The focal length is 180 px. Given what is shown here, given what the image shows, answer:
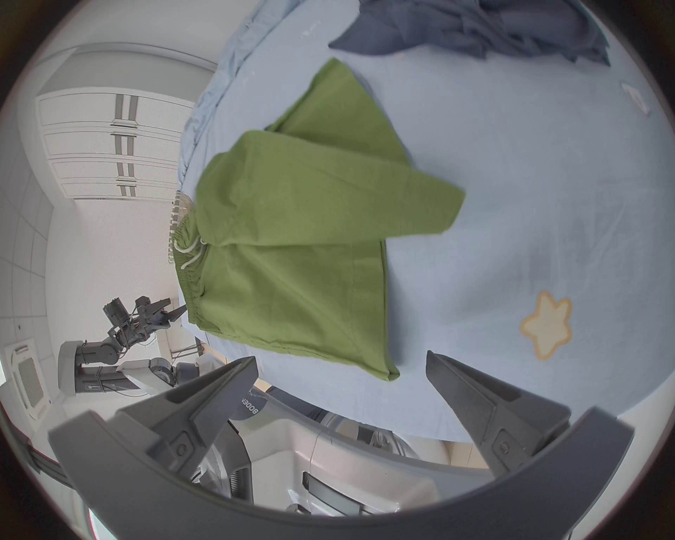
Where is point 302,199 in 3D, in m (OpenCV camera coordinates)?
(-0.028, -0.057, 0.140)

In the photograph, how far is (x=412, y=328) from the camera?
0.113 metres

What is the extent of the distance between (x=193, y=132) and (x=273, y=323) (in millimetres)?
1041

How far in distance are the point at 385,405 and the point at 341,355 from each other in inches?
2.24

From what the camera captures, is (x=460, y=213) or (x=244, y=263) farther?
(x=244, y=263)

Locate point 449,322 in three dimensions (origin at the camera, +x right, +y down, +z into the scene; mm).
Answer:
(69, 32, 98)

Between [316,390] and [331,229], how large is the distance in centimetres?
16.5

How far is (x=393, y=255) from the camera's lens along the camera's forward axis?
11.9cm

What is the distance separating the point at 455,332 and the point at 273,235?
0.547 ft

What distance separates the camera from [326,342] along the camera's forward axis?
0.509 feet

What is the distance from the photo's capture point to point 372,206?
0.113 meters

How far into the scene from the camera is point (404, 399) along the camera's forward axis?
0.380 ft

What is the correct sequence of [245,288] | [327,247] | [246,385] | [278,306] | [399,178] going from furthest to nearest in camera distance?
[245,288] → [278,306] → [327,247] → [399,178] → [246,385]

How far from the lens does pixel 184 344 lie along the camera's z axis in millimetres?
2615

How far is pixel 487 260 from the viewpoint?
0.275 feet

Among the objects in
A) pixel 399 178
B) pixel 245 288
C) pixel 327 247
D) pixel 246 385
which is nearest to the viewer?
pixel 246 385

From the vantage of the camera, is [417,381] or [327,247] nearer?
[417,381]

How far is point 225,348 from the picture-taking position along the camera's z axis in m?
0.351

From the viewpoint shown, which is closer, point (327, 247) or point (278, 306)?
point (327, 247)

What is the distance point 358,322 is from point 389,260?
0.158ft

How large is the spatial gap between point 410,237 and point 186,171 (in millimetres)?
1332

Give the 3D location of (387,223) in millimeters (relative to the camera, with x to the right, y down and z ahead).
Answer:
(33, -31, 115)

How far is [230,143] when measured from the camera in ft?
1.033
